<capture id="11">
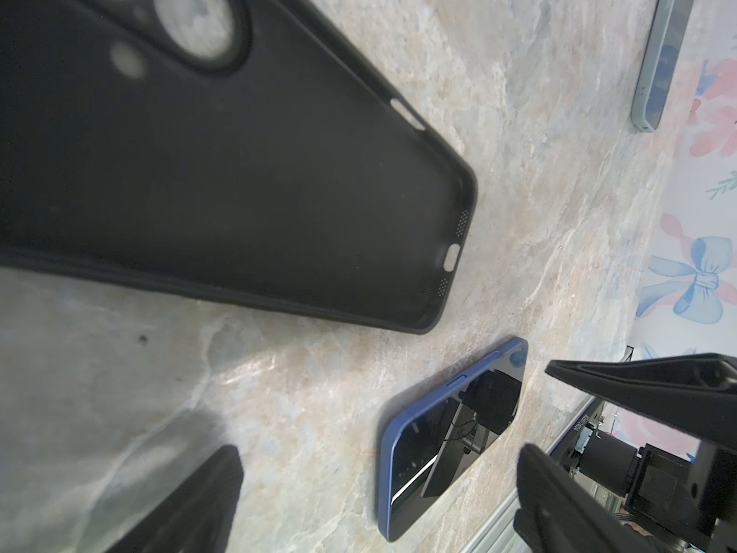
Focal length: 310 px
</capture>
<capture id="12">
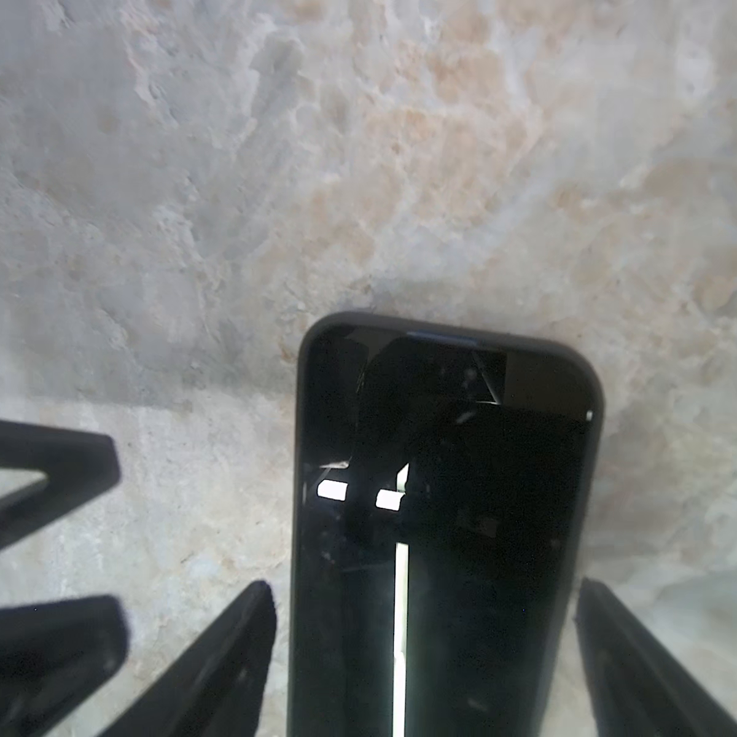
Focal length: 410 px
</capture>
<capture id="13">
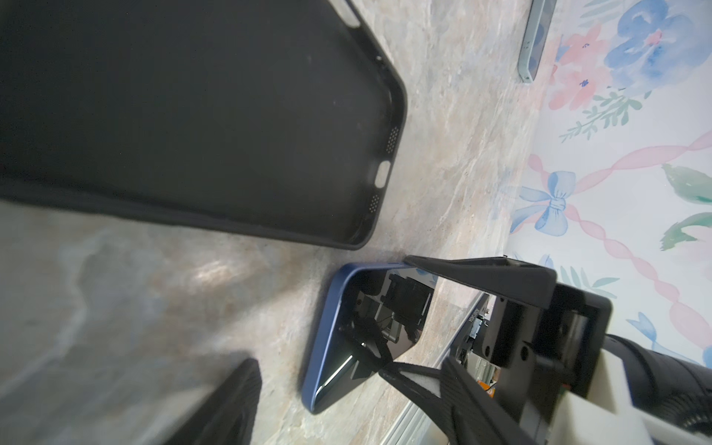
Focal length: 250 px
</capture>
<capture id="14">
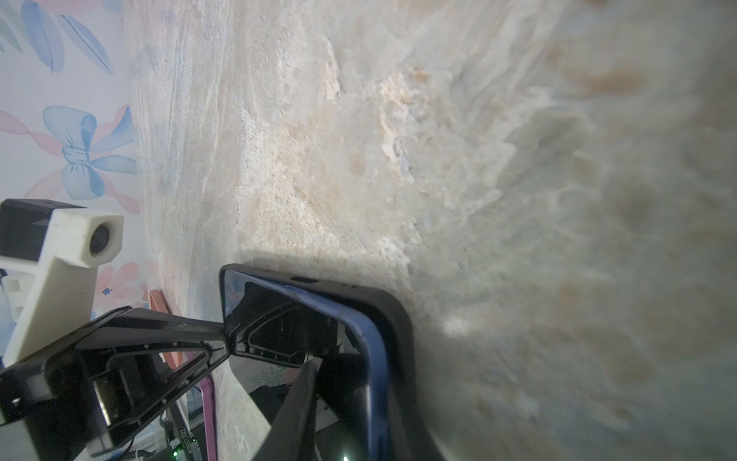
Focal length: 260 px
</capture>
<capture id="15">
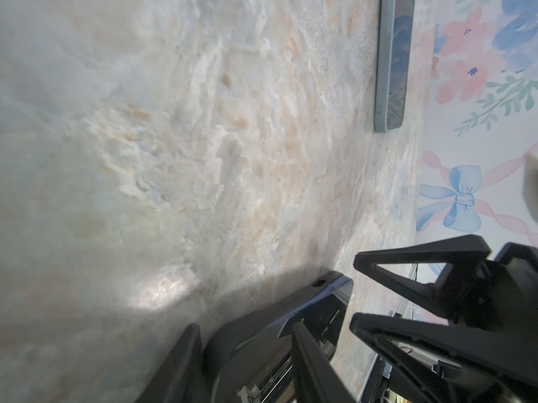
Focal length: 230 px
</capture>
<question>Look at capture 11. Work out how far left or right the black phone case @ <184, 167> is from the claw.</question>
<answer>About 4.6 cm left, I think.</answer>
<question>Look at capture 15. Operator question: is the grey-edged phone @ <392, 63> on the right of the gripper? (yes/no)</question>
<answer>Yes</answer>
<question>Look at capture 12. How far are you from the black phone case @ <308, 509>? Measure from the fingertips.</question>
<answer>About 4.5 cm from the black phone case @ <308, 509>.</answer>
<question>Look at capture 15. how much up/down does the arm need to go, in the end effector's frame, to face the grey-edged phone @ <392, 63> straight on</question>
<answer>10.5 cm up in the wrist view.</answer>
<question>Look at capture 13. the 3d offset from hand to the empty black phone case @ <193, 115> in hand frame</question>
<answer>Roughly 3.7 cm left, 8.3 cm up and 0.5 cm forward.</answer>
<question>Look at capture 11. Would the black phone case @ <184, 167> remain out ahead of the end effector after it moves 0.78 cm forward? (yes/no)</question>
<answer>Yes</answer>
